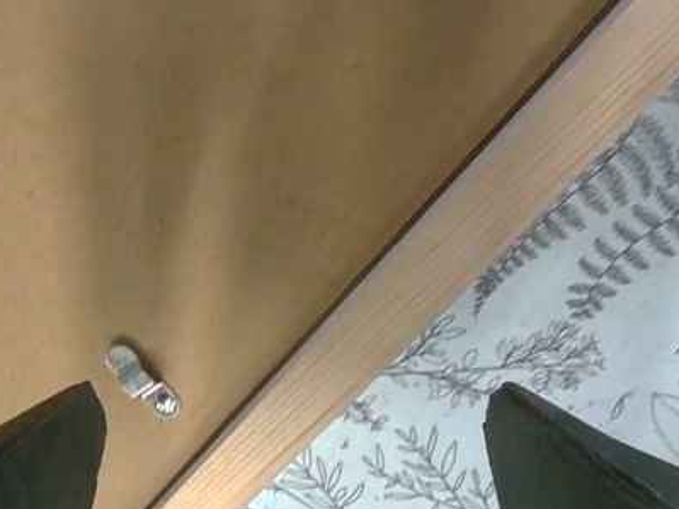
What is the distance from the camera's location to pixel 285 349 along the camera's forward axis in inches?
6.74

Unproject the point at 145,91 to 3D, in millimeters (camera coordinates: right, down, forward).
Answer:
(-41, -34, 156)

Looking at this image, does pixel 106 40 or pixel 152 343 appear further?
pixel 152 343

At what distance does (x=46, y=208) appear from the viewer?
0.168 metres

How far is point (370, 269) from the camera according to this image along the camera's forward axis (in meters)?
0.161

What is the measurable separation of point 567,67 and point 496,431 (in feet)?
0.232

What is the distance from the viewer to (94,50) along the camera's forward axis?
155 mm

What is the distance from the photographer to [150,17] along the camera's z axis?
151mm

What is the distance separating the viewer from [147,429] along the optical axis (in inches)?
7.16

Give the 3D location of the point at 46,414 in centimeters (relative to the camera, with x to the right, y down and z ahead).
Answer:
(-4.9, 2.6, 11.7)

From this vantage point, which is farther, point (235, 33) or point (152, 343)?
point (152, 343)

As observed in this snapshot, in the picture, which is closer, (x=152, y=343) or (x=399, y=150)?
(x=399, y=150)

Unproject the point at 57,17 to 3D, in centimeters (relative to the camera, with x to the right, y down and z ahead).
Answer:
(-5.9, -4.9, 15.3)

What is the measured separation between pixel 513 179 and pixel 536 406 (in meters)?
0.048

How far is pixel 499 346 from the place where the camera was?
0.568 feet

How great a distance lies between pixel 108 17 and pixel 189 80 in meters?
0.021

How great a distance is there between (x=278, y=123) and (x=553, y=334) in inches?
3.09

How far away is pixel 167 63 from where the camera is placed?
0.154m

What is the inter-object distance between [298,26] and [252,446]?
96mm

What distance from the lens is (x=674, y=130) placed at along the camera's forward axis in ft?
0.510

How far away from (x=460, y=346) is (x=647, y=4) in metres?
0.080
